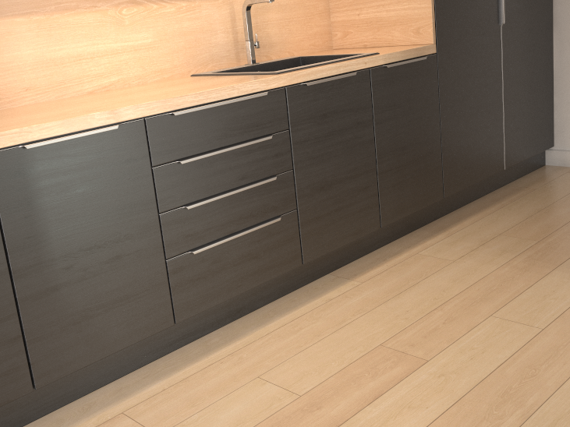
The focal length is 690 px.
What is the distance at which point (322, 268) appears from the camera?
286 centimetres

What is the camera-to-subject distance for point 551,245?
9.69 ft

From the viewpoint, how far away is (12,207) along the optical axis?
5.96ft

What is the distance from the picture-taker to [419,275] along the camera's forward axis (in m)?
2.78

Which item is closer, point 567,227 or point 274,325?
point 274,325

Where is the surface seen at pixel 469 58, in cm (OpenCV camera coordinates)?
(89, -75, 337)

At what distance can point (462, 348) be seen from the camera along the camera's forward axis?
2.20 metres

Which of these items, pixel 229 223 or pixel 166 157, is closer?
pixel 166 157

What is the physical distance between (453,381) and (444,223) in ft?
4.74

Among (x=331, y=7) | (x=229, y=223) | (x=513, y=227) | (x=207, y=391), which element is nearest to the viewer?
(x=207, y=391)

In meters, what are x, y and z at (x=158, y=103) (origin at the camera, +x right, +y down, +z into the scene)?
(-0.39, -0.34, 2.11)

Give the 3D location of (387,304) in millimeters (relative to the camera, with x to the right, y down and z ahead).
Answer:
(372, 329, 2552)

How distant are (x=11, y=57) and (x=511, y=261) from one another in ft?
6.75

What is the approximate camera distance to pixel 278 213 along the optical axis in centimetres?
256

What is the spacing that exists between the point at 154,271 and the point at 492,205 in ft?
6.65

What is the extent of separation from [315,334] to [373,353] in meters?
0.24

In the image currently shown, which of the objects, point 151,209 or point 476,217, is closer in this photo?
point 151,209

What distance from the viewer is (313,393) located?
2.02 m

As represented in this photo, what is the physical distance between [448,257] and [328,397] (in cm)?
115

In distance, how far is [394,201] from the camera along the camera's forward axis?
3.07 meters

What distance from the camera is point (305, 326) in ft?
8.01

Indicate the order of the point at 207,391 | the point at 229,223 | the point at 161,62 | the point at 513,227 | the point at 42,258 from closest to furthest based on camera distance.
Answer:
the point at 42,258 → the point at 207,391 → the point at 229,223 → the point at 161,62 → the point at 513,227

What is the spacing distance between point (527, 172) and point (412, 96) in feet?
4.38
